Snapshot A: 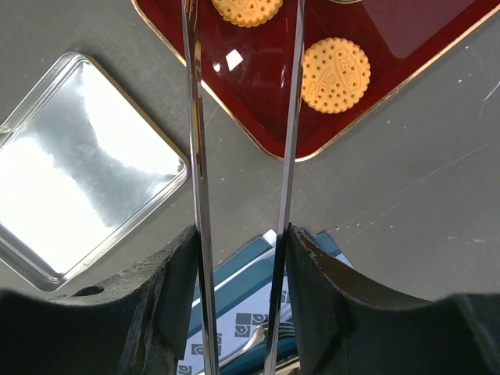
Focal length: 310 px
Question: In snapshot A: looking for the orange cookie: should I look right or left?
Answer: Right

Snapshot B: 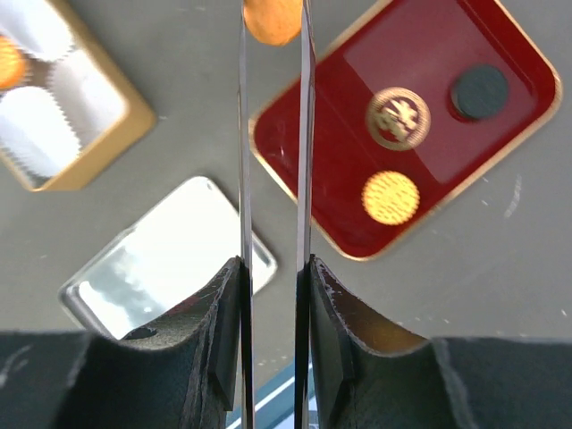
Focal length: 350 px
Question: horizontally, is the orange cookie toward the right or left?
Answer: Right

